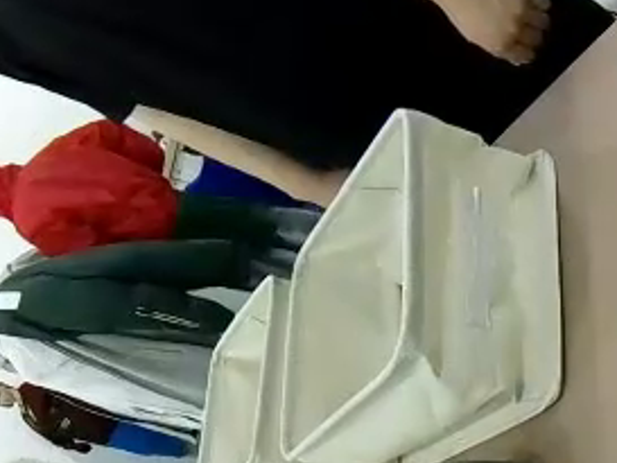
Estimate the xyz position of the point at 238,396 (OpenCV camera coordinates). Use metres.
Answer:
(-0.093, 0.212, 1.048)

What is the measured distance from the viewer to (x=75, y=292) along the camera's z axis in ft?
6.55

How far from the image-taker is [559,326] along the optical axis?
557 mm

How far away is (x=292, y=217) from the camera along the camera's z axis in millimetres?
2276

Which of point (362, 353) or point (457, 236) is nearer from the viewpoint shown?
point (457, 236)

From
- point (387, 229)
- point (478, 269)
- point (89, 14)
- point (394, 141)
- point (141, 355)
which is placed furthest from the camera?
point (141, 355)

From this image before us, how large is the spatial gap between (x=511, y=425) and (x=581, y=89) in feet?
0.90

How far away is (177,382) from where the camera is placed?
203.9 cm

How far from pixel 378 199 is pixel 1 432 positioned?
443.0cm

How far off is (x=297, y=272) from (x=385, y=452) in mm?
229

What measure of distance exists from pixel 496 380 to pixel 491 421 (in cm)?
5.7

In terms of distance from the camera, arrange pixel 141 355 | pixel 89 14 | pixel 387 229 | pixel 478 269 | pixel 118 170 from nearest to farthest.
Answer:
pixel 478 269, pixel 387 229, pixel 89 14, pixel 141 355, pixel 118 170

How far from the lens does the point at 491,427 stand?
0.58 meters

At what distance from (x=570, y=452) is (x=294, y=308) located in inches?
13.99

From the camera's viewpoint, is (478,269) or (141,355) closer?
(478,269)

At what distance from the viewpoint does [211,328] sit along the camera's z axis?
2.03 metres

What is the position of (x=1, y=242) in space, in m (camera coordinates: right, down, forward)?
(-2.005, 0.036, 5.103)

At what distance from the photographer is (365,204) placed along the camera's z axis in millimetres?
737

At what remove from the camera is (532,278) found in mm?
581

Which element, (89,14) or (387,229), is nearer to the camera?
(387,229)

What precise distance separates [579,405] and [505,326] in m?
0.08

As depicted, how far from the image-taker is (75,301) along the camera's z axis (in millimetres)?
1981

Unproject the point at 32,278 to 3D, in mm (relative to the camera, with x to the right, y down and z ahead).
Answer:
(-729, 111, 2083)
